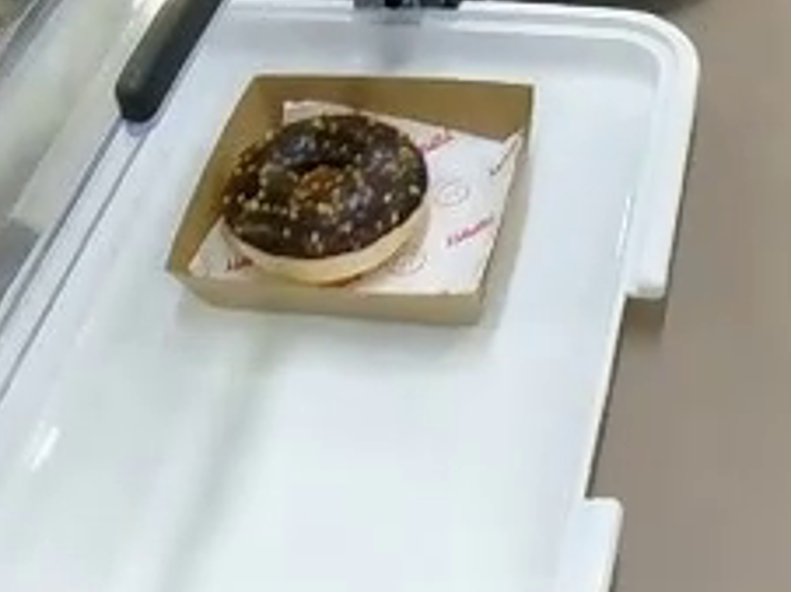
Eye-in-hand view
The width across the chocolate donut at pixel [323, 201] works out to 3.5 inches.
